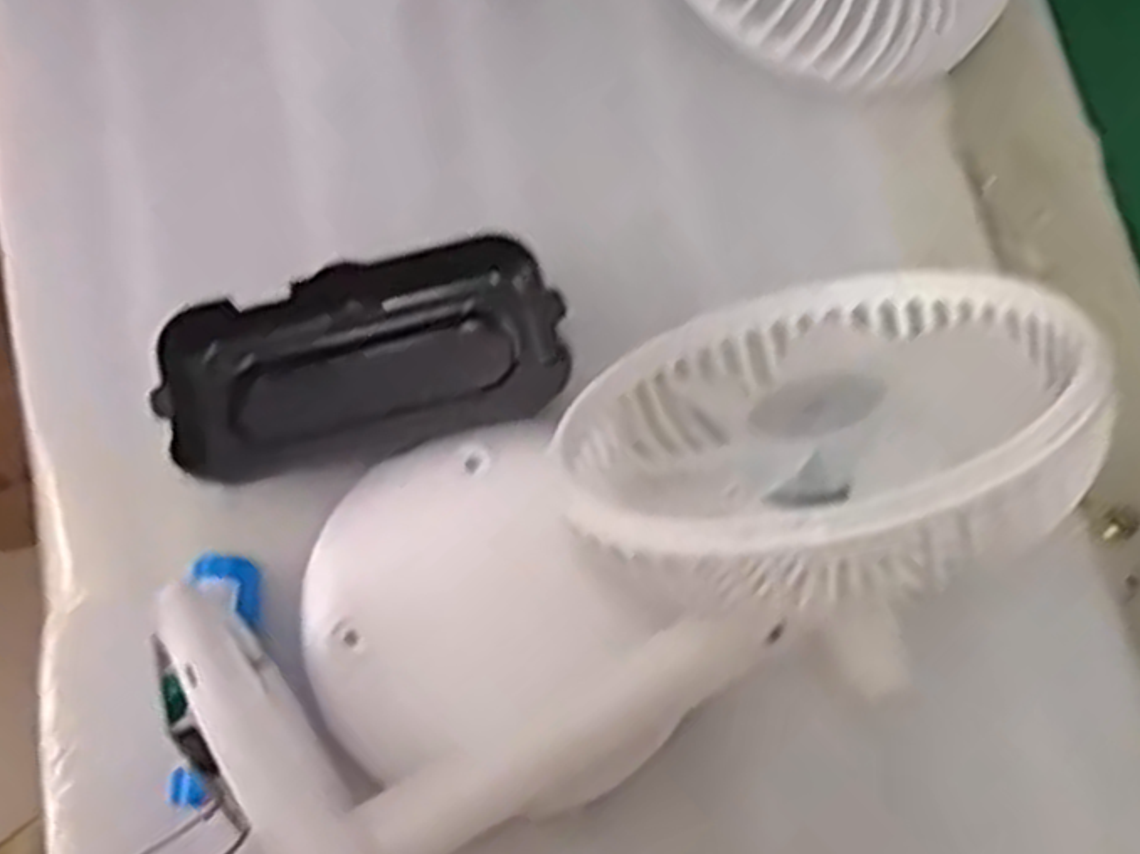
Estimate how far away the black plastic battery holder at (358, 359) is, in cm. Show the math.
Endpoints: (149, 398), (565, 316)
Physical size ≈ 11.9 cm
Size in the image = √((565 - 149)² + (398 - 316)²) = 424 px
Focal length ≈ 1220 px
Depth = focal length · physical size / size in the image = 1220 · 11.9 / 424 = 34.2 cm
